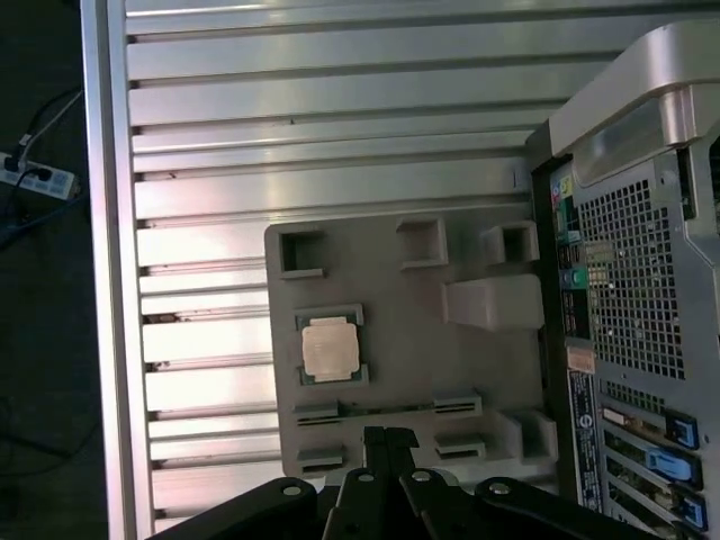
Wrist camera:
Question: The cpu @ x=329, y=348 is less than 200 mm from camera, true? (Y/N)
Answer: N.

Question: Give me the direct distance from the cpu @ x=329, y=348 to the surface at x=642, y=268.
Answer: 217 mm.

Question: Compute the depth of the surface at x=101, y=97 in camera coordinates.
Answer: 369 mm.

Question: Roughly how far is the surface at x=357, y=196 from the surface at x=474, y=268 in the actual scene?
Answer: 114 mm.

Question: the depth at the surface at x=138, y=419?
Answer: 361 mm.

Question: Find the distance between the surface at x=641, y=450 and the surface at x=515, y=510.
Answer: 257 mm.

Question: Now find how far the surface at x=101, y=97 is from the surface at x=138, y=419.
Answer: 269 mm.

